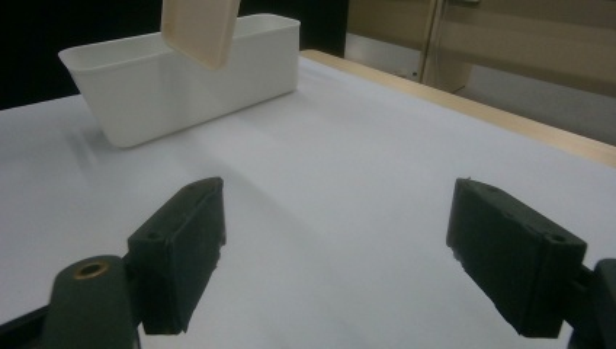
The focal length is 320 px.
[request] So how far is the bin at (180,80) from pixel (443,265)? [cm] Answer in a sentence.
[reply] It's about 31.8 cm.
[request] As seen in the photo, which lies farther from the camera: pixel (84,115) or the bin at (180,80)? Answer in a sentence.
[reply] Pixel (84,115) is the farther one.
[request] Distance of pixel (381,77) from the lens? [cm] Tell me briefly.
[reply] Estimated at 56.4 cm.
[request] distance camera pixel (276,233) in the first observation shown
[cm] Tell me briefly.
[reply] 25.1 cm.
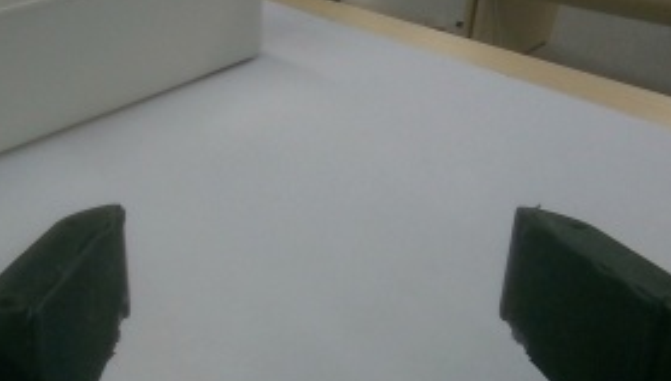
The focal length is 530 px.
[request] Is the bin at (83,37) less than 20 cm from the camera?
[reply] Nope.
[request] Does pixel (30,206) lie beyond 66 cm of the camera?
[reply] Nope.
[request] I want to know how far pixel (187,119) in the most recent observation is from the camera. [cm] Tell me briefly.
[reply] About 37.6 cm from the camera.
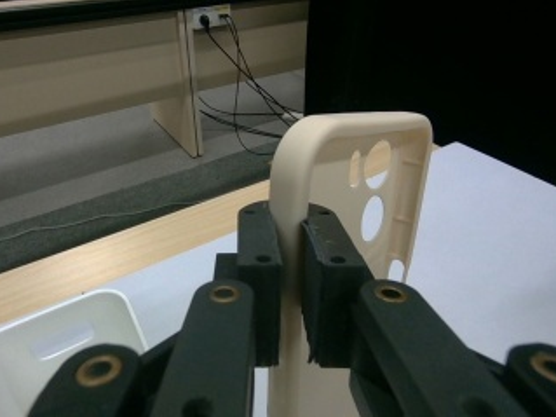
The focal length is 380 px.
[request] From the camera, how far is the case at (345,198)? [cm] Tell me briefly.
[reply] Somewhere near 16.8 cm.
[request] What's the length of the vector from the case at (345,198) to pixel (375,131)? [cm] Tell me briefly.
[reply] 3.4 cm or so.
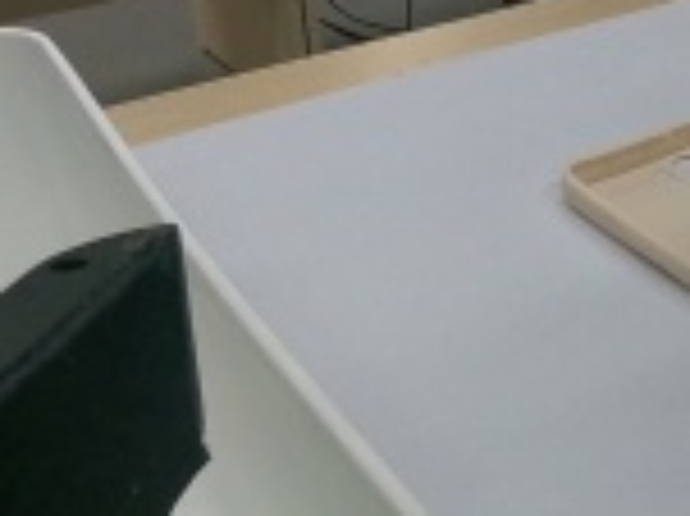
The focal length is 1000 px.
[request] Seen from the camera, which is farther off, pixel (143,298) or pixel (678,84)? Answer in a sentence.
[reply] The farther one is pixel (678,84).
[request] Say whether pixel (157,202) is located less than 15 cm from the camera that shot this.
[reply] Nope.
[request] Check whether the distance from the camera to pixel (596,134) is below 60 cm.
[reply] Yep.
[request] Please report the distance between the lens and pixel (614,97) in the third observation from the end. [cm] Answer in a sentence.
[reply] Pixel (614,97) in the third observation from the end sits about 44.8 cm away.
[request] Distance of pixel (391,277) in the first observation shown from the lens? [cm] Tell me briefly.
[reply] About 21.8 cm.
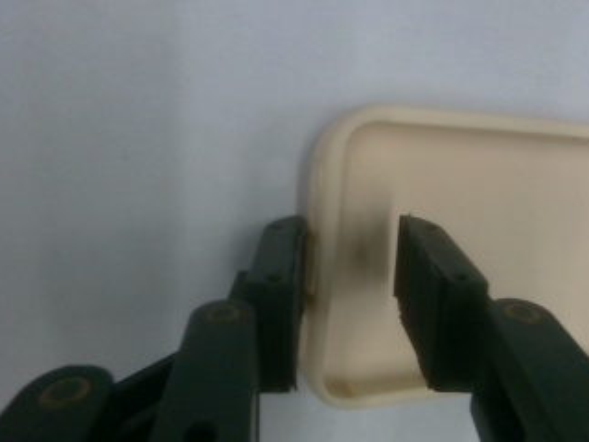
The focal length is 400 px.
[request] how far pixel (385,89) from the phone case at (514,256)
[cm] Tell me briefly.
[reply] Roughly 7.0 cm.
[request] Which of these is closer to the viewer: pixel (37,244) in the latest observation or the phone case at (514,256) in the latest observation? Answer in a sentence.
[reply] Pixel (37,244) in the latest observation is nearer.
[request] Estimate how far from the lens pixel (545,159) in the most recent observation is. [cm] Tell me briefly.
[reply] Roughly 12.0 cm from the viewpoint.
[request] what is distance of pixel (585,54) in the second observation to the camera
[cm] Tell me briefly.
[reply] 204.5 cm from the camera.
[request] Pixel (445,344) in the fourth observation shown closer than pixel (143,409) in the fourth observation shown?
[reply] Nope.
